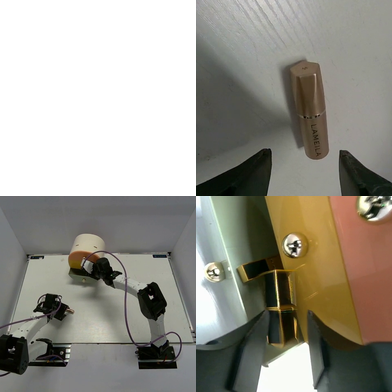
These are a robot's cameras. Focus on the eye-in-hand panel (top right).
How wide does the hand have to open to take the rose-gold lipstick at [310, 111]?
2.0 cm

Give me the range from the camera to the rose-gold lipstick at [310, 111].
14.7 cm

